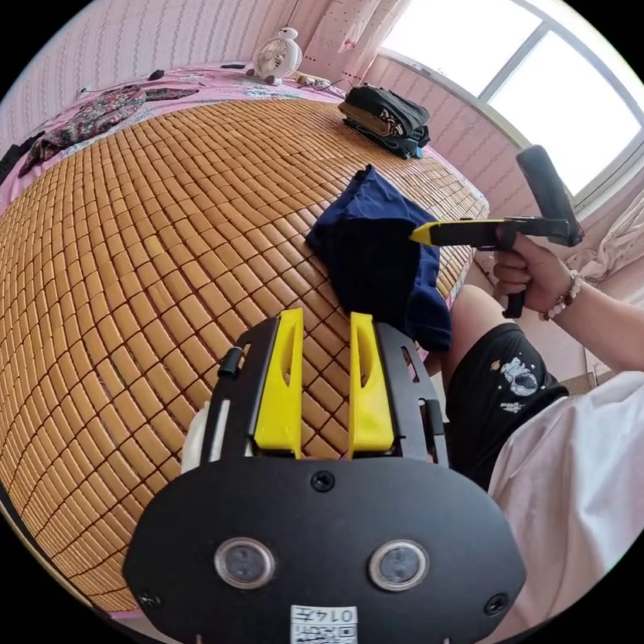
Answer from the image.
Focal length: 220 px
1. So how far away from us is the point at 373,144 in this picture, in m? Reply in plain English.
In camera coordinates, the point at 373,144 has a depth of 0.535 metres.
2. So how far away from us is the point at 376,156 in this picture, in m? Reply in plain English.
In camera coordinates, the point at 376,156 has a depth of 0.500 metres.
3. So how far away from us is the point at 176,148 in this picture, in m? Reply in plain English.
In camera coordinates, the point at 176,148 has a depth of 0.289 metres.
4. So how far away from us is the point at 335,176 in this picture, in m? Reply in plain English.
In camera coordinates, the point at 335,176 has a depth of 0.384 metres.
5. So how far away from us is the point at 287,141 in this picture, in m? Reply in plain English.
In camera coordinates, the point at 287,141 has a depth of 0.393 metres.
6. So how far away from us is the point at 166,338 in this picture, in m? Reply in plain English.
In camera coordinates, the point at 166,338 has a depth of 0.193 metres.
